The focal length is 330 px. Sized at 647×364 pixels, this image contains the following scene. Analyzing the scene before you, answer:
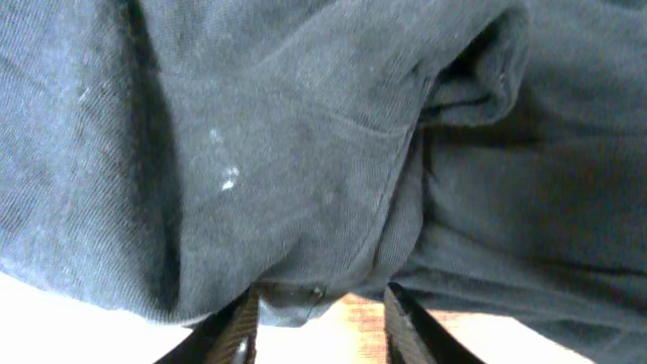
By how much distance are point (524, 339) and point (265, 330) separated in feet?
0.372

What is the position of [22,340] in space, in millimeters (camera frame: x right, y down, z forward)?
(-138, 73, 150)

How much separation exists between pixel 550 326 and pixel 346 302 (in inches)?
3.37

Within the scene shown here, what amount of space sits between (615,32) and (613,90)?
0.064 feet

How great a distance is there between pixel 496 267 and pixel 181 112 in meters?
0.118

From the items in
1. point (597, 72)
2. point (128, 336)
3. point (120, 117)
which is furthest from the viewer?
point (128, 336)

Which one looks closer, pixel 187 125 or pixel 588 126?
pixel 187 125

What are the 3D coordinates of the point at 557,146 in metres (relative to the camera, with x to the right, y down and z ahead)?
(0.086, -0.013, 0.119)

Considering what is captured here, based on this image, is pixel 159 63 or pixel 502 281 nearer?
pixel 159 63

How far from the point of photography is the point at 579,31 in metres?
0.114

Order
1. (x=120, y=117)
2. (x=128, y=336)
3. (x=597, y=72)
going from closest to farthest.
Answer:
(x=120, y=117), (x=597, y=72), (x=128, y=336)

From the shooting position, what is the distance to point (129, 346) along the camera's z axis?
0.149 metres

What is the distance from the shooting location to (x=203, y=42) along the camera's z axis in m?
0.078

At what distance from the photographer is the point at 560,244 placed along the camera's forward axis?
0.403ft

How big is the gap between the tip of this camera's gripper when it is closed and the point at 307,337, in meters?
0.061

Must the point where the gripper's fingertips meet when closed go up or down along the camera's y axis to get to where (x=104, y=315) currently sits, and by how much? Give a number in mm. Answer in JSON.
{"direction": "down", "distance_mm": 27}

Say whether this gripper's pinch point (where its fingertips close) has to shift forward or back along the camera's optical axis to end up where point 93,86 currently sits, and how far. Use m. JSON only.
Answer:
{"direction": "back", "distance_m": 0.024}

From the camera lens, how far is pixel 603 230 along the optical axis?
0.122 metres

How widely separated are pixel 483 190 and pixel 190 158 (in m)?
0.100

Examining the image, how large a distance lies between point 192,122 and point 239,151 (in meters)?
0.013

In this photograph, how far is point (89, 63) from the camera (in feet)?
0.234

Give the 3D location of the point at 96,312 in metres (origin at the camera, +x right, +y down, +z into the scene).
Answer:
(-0.102, 0.059, 0.146)

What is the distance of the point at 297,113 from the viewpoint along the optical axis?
81 mm

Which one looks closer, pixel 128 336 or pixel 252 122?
pixel 252 122

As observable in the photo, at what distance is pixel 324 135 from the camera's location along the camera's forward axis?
0.083 metres

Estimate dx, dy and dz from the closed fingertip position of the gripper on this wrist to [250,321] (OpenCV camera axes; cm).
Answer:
(-1.8, 0.2, -1.1)

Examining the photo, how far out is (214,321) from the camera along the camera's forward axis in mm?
70
